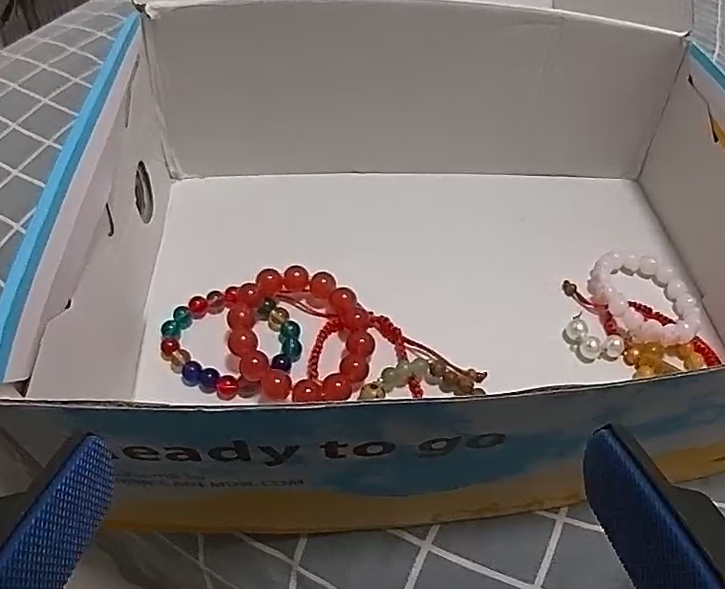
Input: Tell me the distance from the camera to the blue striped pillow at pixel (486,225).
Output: not in frame
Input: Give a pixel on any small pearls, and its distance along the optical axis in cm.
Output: (588,344), 28.7cm
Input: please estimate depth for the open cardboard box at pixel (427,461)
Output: 17.3cm
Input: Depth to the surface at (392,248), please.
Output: 33.1cm
